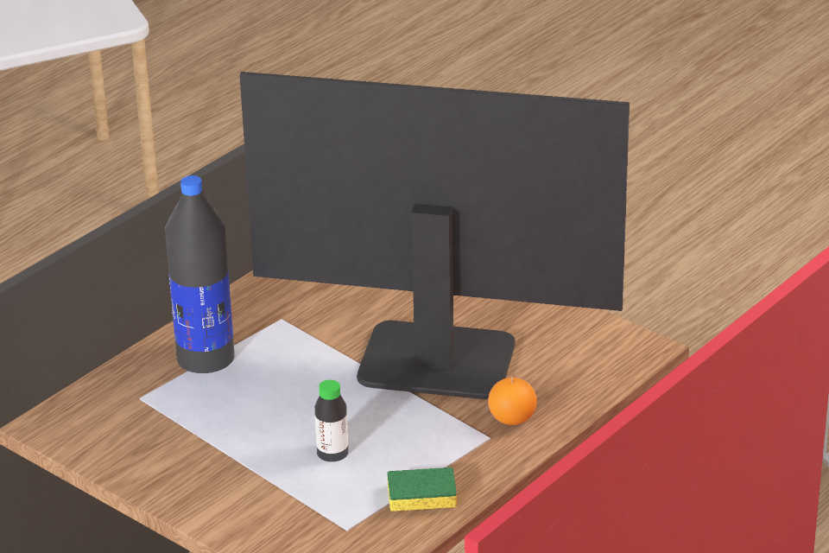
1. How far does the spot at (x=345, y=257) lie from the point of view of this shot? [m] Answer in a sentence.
The spot at (x=345, y=257) has a depth from the camera of 3.49 m.
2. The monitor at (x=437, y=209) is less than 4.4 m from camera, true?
Yes
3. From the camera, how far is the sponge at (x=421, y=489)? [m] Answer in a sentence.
The sponge at (x=421, y=489) lies at roughly 3.27 m from the camera.
